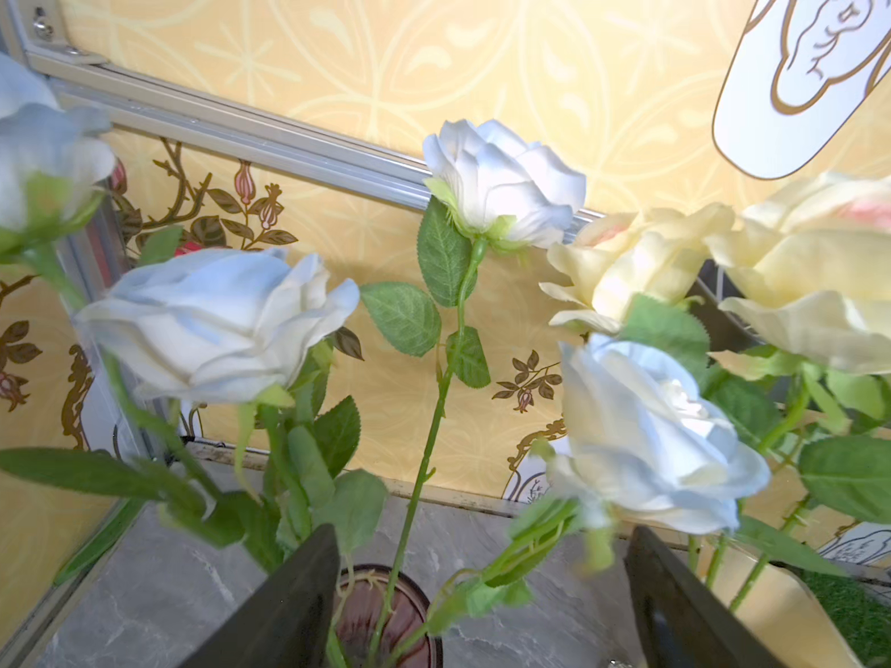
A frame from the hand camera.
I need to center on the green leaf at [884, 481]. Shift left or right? right
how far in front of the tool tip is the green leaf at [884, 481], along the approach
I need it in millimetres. 44 millimetres
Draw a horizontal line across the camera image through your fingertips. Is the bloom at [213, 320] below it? no
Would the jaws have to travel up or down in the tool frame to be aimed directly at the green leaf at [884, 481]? down
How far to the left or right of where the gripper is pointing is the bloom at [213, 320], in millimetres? 87 millimetres to the left
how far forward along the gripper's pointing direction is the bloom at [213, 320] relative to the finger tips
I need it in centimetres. 5.2 centimetres
